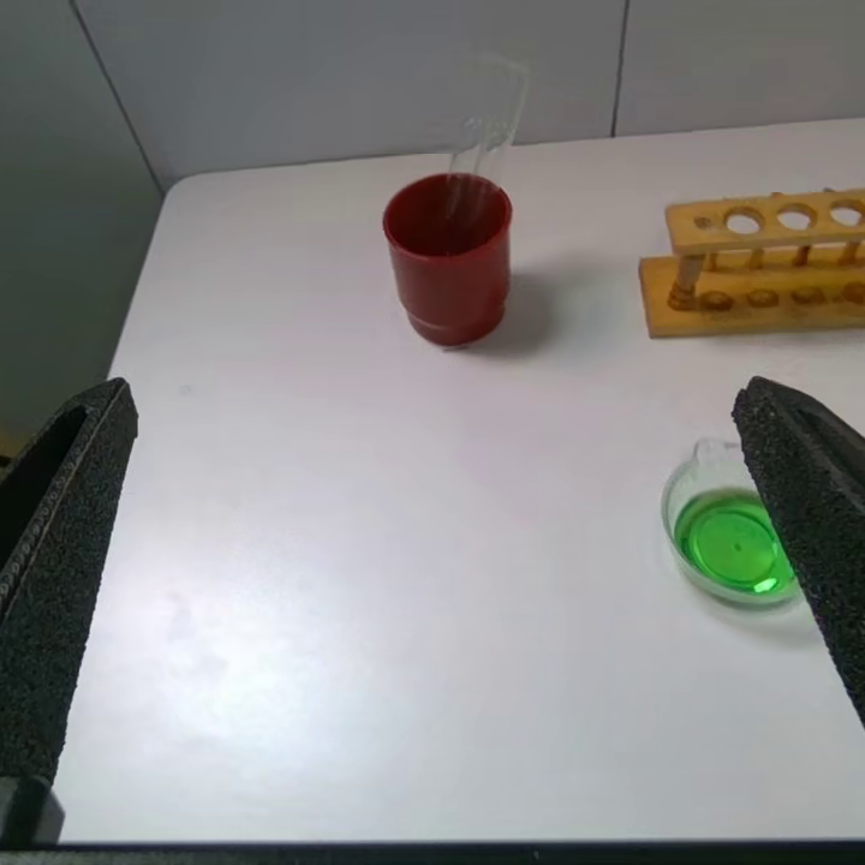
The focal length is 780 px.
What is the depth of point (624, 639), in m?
0.416
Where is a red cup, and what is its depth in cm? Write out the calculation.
Location: (451, 266)
Edge pixels: (447, 174), (447, 345)
Span in pixels = 345 − 174 = 171 px
True span ≈ 11.3 cm
Depth = focal length × true span / span in pixels = 780 × 11.3 / 171 = 51.5 cm
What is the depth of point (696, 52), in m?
0.572
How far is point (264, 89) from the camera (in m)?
0.630
